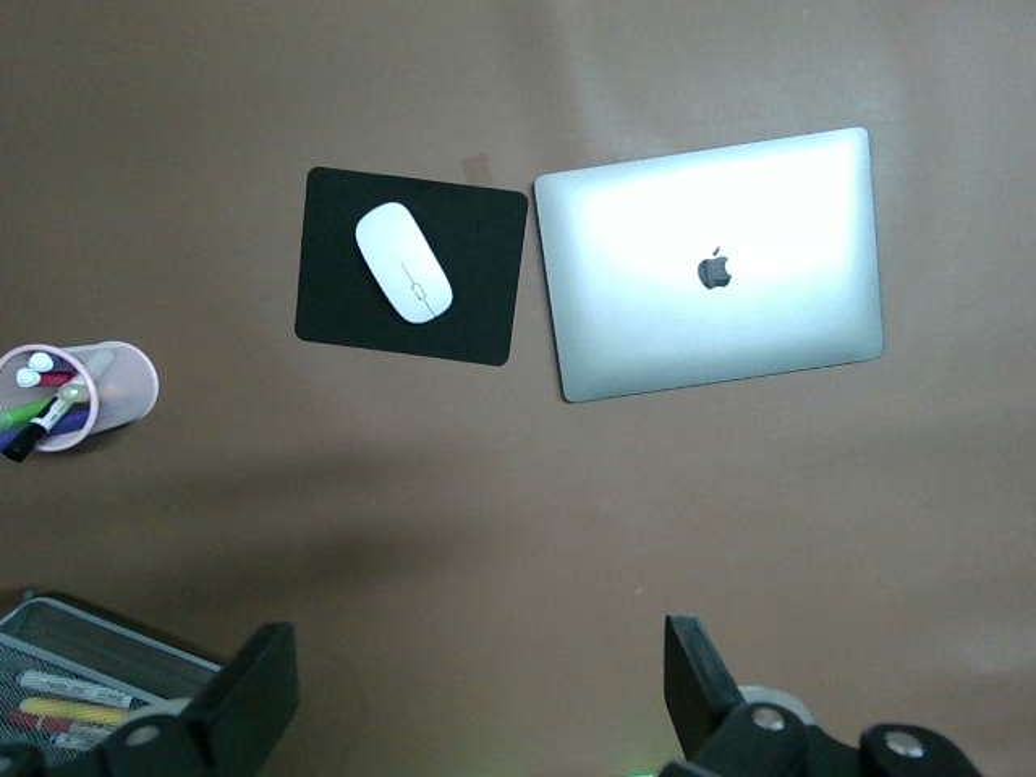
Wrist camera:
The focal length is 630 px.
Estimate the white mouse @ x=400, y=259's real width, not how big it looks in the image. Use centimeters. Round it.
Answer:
6 cm.
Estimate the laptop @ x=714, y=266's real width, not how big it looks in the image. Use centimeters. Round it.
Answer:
21 cm.
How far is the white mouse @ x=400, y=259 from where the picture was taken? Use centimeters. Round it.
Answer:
57 cm.
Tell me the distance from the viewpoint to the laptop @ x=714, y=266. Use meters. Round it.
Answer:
0.58 m.
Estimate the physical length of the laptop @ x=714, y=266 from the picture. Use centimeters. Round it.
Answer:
30 cm.
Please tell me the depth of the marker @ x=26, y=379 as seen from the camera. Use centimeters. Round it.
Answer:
48 cm.
